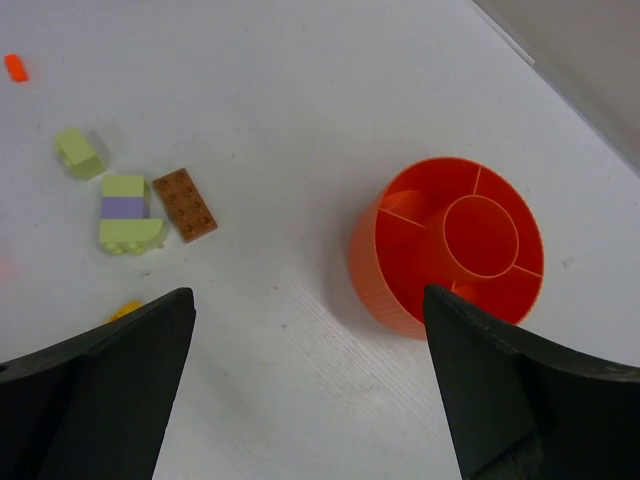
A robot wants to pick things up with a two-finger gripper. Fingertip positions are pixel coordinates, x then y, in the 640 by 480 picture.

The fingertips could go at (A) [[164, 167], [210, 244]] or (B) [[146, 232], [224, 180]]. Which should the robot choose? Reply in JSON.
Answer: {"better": "A", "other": "blocked"}

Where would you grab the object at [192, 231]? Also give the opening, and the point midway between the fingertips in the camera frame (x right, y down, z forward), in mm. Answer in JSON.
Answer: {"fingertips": [[167, 167], [205, 246]], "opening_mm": 83, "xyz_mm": [-123, -33, 358]}

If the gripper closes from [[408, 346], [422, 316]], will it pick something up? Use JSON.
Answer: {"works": true}

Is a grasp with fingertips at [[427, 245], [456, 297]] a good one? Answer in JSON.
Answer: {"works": false, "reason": "finger_hits_object"}

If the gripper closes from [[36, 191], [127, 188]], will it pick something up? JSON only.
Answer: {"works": false, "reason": "slips"}

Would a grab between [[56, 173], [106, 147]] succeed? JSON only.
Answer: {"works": true}

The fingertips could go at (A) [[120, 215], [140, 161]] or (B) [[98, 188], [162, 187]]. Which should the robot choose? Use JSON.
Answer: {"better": "B", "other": "finger_hits_object"}

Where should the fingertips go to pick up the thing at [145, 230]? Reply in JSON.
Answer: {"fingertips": [[94, 220], [180, 218]]}

